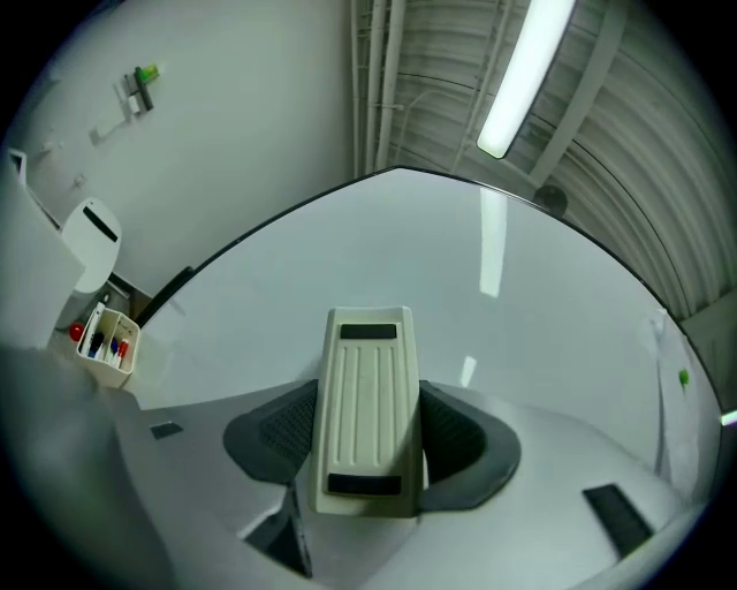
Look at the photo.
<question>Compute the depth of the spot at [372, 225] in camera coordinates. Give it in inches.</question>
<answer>9.5</answer>
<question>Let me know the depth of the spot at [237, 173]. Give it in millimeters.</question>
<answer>1039</answer>
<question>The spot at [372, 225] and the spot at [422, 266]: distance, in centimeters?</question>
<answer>10.8</answer>
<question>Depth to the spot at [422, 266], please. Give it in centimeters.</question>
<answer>17.8</answer>
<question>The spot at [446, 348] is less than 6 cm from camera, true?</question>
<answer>No.</answer>
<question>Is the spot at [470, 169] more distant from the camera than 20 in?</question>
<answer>Yes.</answer>
